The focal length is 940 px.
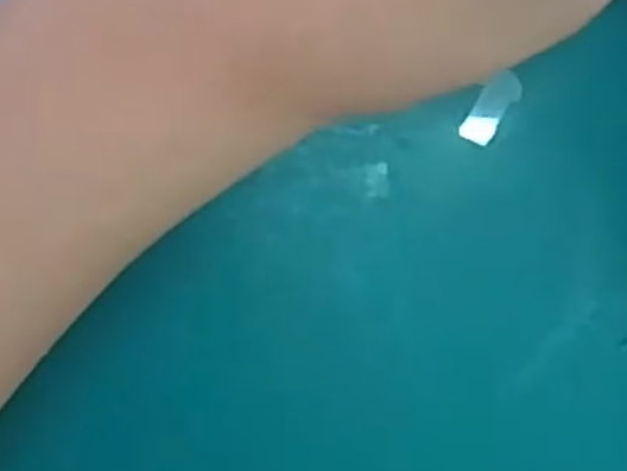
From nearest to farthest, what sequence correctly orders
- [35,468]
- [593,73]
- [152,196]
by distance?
[152,196] < [35,468] < [593,73]

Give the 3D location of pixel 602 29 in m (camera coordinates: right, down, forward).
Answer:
(0.066, -0.048, 0.225)

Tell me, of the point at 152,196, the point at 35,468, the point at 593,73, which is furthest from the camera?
the point at 593,73

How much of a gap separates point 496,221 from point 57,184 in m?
0.11

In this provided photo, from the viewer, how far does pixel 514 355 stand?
0.24 m

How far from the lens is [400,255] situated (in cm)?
22.6

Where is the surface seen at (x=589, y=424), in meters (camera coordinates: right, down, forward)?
(0.067, 0.046, 0.245)

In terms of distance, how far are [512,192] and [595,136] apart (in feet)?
0.08

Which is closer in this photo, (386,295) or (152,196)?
(152,196)

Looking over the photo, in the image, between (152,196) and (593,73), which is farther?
(593,73)

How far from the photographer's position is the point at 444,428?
23.7 centimetres

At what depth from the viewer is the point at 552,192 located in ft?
0.76

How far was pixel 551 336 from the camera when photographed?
23.7cm

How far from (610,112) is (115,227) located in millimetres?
122

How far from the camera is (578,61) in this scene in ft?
0.74

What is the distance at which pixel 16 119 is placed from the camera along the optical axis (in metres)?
0.17

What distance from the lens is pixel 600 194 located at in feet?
0.76

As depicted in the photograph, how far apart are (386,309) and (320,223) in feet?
0.09

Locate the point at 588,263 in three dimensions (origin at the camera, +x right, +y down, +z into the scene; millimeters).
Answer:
(65, 6, 235)

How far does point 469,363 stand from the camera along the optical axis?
234 millimetres

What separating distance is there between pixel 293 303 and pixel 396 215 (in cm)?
3.2

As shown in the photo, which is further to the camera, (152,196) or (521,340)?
(521,340)

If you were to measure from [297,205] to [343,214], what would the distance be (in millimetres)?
12
